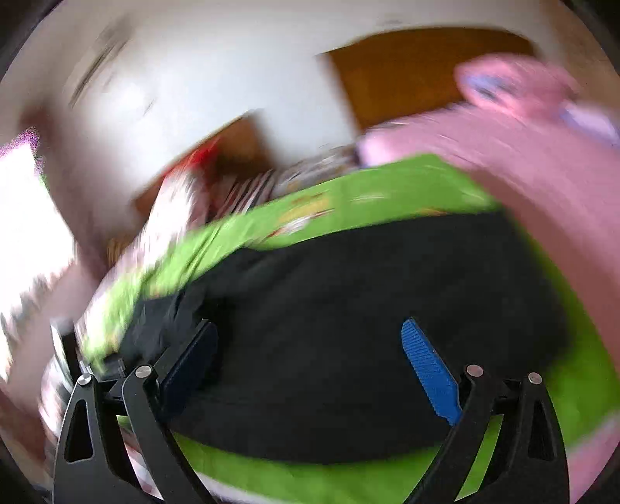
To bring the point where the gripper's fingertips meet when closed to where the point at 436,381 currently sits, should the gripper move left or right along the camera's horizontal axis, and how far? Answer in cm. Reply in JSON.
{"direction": "right", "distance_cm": 4.6}

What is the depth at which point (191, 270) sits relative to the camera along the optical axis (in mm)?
493

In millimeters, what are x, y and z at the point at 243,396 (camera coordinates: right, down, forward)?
(-65, 133, 195)

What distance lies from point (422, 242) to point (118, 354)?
51.3 centimetres

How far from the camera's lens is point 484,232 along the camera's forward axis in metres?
0.217

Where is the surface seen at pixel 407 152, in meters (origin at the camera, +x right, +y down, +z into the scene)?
(0.352, -0.387, 0.770)

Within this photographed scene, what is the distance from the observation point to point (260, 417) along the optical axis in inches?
6.80

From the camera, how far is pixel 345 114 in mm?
1369

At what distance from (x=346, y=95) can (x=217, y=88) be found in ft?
2.911

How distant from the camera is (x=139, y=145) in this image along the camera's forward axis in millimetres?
1474

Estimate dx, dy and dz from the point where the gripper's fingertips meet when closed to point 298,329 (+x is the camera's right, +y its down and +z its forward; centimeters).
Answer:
(-1.3, 3.5, 10.1)

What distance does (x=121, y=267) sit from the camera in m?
1.213

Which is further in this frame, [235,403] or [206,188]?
[206,188]

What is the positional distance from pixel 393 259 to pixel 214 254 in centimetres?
40.3

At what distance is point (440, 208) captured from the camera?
31.2 cm

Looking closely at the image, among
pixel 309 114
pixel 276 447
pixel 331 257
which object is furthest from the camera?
pixel 309 114

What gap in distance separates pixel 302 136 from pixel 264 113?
31.6cm

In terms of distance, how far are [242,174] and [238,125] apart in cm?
37.0

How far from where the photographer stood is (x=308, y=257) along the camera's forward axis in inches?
12.05

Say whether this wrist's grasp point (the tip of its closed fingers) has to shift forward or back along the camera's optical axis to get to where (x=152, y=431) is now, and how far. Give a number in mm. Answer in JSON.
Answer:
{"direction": "back", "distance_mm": 91}

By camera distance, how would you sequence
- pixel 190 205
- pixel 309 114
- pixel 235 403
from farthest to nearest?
pixel 309 114
pixel 190 205
pixel 235 403

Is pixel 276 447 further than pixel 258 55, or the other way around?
pixel 258 55

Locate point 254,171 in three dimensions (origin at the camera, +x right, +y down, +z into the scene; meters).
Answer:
(-0.412, -0.624, 1.615)

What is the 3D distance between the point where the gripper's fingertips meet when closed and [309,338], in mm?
96

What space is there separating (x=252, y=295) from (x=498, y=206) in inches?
14.37

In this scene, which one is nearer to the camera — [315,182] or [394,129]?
[394,129]

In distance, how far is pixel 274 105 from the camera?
53.16 inches
